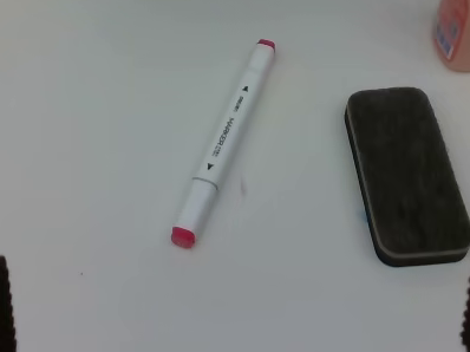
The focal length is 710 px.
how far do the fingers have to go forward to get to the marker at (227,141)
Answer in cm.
30.2 cm from the fingertips.
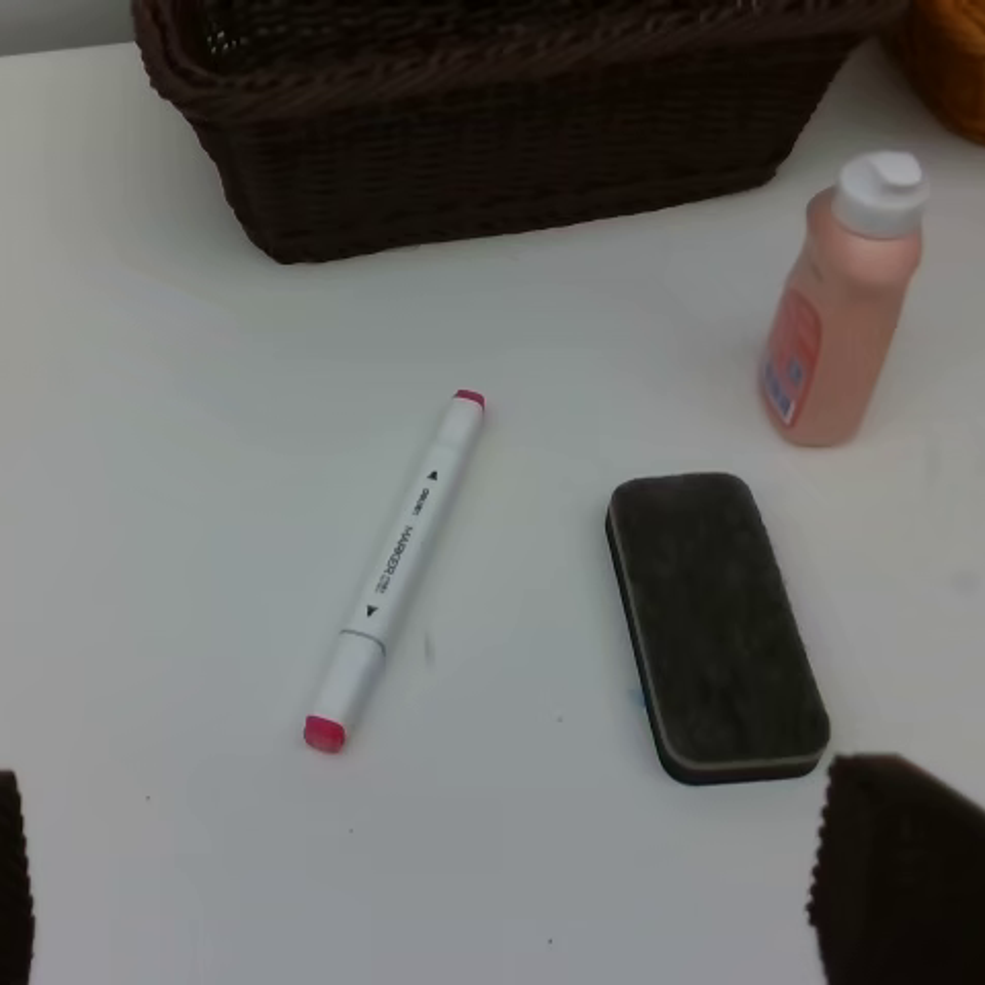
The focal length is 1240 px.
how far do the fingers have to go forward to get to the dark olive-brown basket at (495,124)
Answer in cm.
41.6 cm from the fingertips.
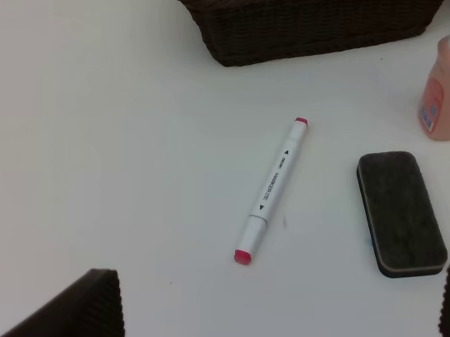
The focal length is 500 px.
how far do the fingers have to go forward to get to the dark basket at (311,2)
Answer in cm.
41.0 cm from the fingertips.
